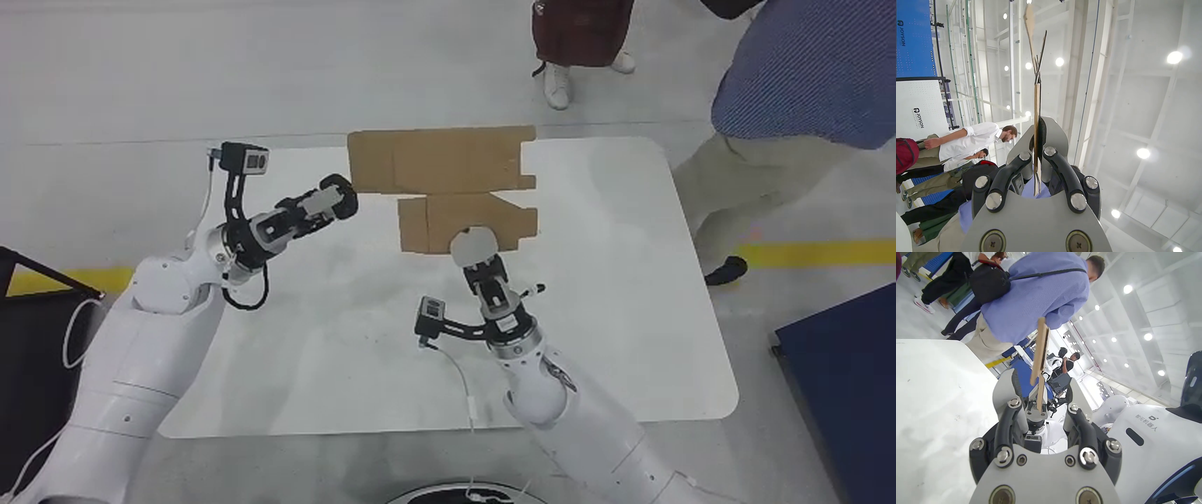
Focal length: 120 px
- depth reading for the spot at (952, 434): 30.7 centimetres
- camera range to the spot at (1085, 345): 736.6 centimetres
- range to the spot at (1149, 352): 449.6 centimetres
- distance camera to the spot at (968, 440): 33.6 centimetres
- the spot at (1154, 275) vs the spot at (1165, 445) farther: The spot at (1154, 275)
